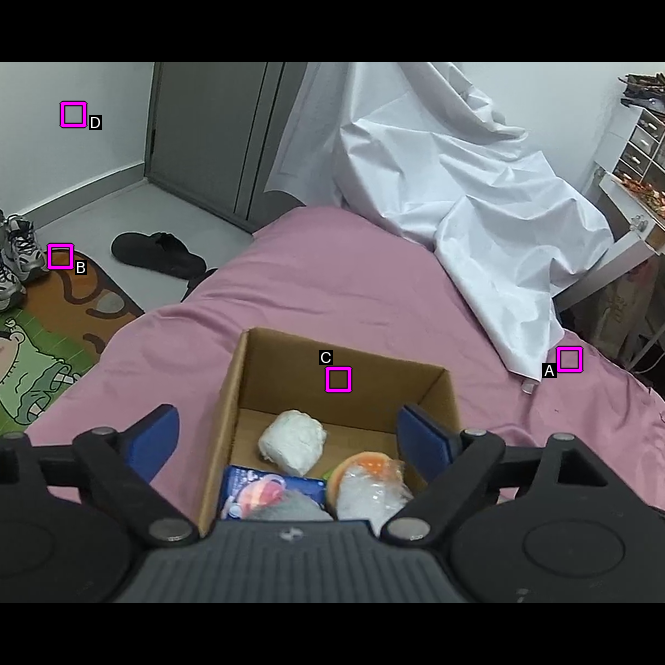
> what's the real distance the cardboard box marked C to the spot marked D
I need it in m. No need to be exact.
Estimated: 1.22m.
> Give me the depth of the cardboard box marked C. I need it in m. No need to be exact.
Its depth is about 0.30m.
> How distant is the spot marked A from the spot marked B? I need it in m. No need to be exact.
About 1.23m, straight-line.
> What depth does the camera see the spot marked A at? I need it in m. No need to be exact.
The depth is 0.51m.
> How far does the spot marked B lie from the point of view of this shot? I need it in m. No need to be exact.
About 0.97m.
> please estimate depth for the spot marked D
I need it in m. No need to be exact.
Roughly 0.92m from the viewpoint.
